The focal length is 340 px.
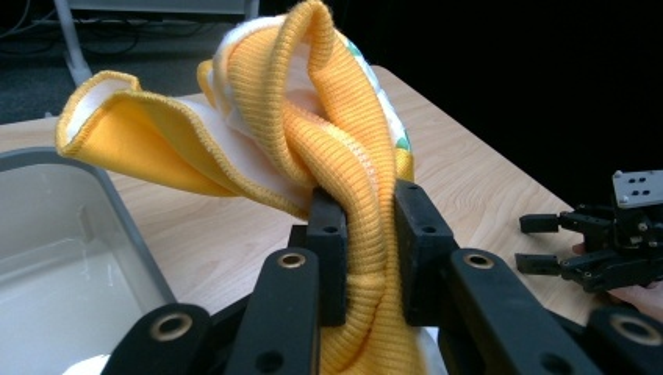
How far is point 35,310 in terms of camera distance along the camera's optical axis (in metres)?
0.227

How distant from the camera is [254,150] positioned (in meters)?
0.105

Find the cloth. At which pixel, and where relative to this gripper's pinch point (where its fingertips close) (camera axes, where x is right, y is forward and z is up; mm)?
(327, 149), offset (-11, -22, 18)

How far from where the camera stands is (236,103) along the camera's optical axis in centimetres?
9.5

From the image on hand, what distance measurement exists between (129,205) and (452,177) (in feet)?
1.254

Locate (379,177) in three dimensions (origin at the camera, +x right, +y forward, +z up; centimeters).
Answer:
(1.3, 9.7, 0.3)

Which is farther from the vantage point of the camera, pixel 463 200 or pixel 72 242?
pixel 463 200

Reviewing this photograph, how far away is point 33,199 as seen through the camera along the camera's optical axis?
0.737ft

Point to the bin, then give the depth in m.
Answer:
(71, 257), 0.254 m

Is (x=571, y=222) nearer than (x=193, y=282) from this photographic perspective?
No

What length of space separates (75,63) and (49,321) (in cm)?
146.3

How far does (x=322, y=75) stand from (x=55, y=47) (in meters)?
1.893

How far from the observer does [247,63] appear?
0.094 metres

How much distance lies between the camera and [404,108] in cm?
55.6

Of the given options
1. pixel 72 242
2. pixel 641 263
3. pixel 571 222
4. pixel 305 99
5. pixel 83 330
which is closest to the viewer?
pixel 305 99

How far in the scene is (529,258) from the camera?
0.358 meters

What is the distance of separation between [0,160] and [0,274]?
0.087 metres

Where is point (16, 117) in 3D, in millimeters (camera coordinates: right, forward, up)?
(-1076, 1150, 239)

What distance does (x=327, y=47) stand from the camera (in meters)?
0.093
